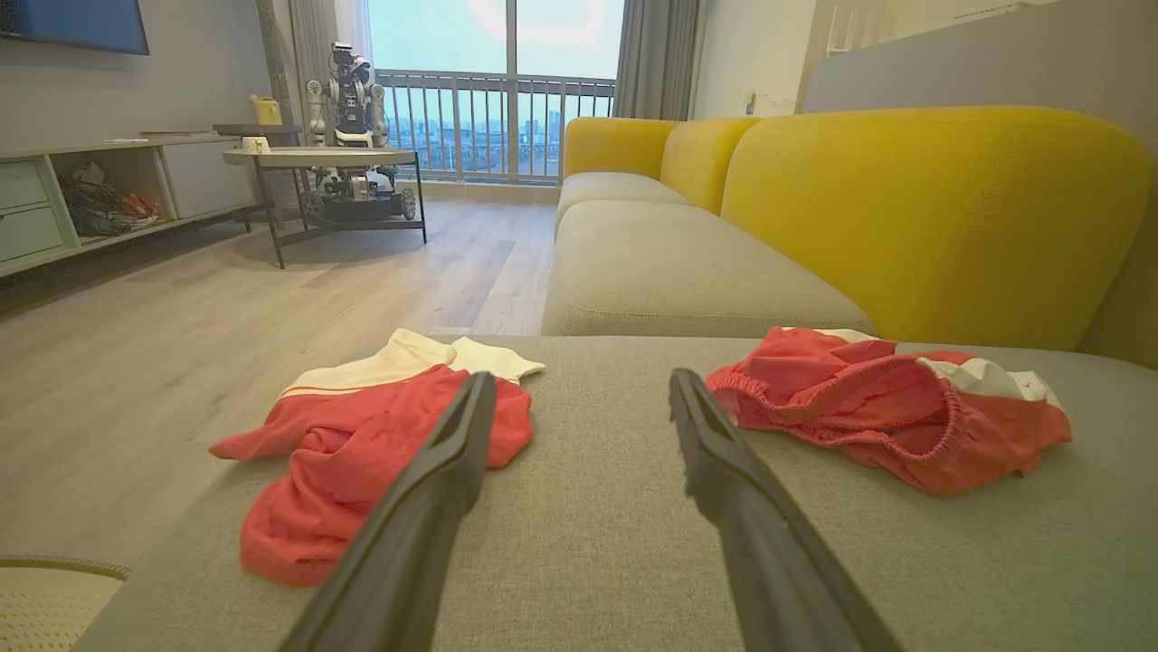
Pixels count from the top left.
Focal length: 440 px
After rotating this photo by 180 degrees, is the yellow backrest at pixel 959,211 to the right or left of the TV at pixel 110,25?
Left
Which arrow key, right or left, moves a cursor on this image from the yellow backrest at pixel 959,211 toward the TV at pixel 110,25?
Left
